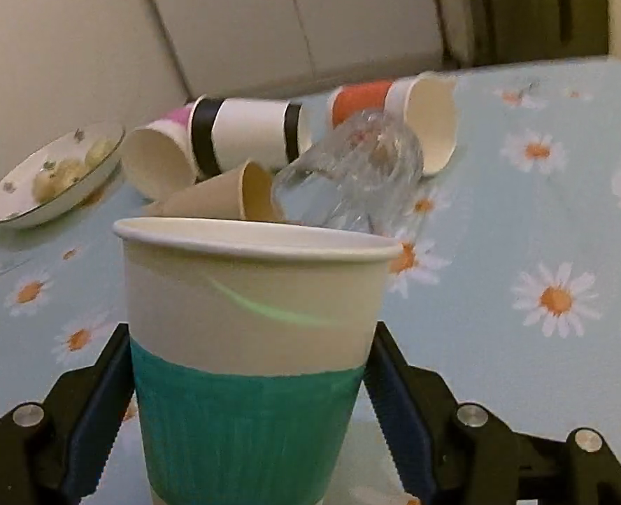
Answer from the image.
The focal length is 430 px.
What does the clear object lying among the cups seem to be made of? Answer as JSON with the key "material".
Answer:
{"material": "clear glass or plastic"}
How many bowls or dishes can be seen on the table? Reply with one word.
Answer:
One
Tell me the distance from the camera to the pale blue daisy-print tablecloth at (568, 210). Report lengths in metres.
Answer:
Approx. 0.26 metres
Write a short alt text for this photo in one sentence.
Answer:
A gripper holds a paper cup above a flowery tablecloth, with more cups lying on their sides behind it.
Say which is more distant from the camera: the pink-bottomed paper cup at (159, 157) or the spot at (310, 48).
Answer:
The spot at (310, 48)
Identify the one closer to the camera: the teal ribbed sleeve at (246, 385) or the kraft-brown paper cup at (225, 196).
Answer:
The teal ribbed sleeve
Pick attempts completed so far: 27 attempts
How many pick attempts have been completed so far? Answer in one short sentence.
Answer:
So far, 27 attempts have been completed.
